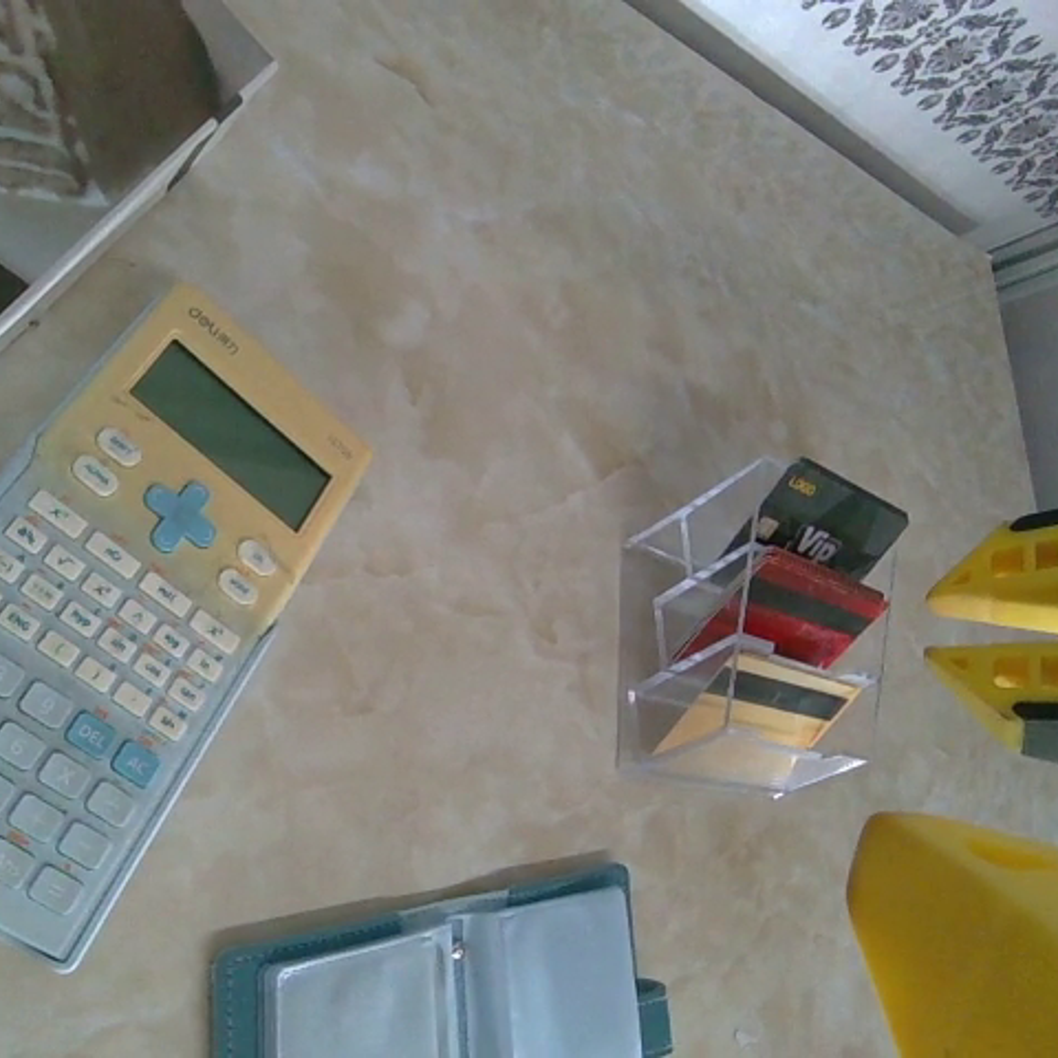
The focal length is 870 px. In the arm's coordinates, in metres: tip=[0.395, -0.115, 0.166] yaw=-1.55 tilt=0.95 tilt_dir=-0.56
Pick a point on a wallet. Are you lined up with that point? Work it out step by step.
Wallet: at (521, 970)
Where the gripper would land if lowered straight down: (54, 820)
Error right in the picture: about 0.150 m
Error up in the picture: about -0.047 m
Picture right, in the arm's axes = (cos(yaw), sin(yaw)) = (cos(-1.55), sin(-1.55)) = (0.021, -1.000)
Picture up, in the arm's axes = (-sin(yaw), cos(yaw)) = (1.000, 0.021)
Move = error right * picture right + error up * picture up = 0.150 * (0.021, -1.000) + (-0.047) * (1.000, 0.021) = (-0.044, -0.151) m
Goal = tip + move = (0.395, -0.115) + (-0.044, -0.151) = (0.351, -0.266) m
Length of the move = sqrt((-0.044)^2 + (-0.151)^2) = 0.157 m
Lined up (within 0.02 m)? 0.157 >= 0.02, so no
